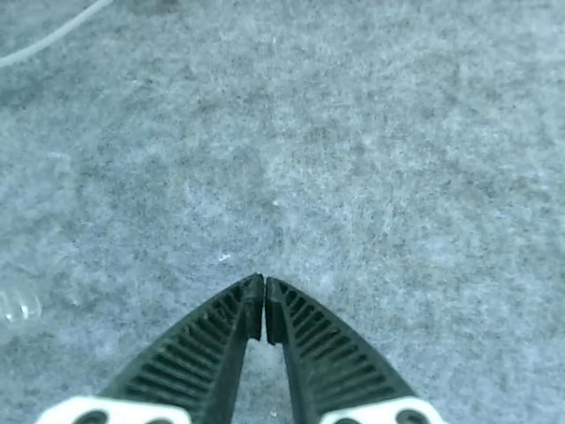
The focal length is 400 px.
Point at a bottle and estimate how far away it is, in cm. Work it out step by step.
Pixel: (20, 305)
Endpoints: (20, 272), (20, 334)
Span in the image = 334 - 272 = 62 px
True span ≈ 2.3 cm
Distance from the camera = focal length × true span / span in the image = 400 × 2.3 / 62 = 14.8 cm
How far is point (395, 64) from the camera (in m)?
0.172
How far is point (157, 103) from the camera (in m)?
0.173
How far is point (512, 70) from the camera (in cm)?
16.8
